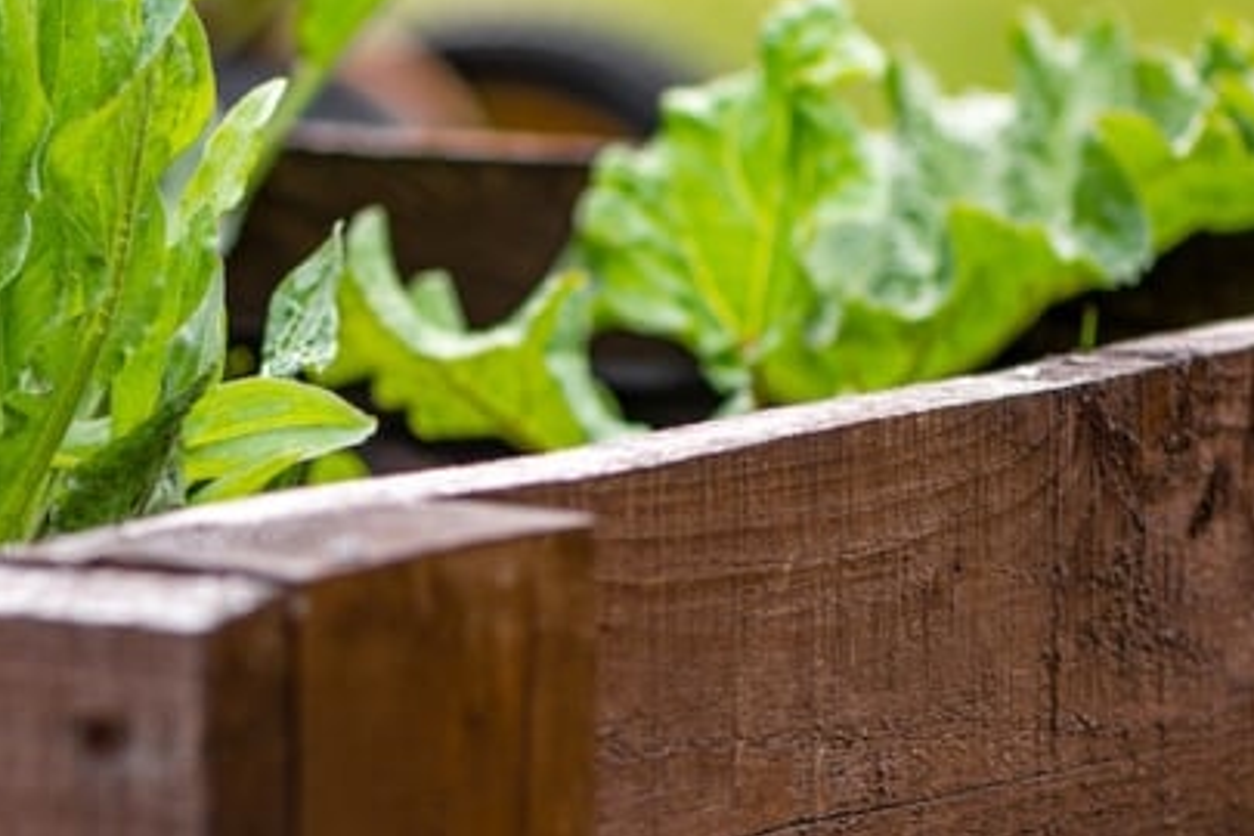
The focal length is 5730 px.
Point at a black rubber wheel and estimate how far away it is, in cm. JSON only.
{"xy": [555, 72], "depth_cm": 397.3}
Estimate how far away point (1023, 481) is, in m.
1.46
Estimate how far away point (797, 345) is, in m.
1.79
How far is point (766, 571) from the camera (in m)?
1.39
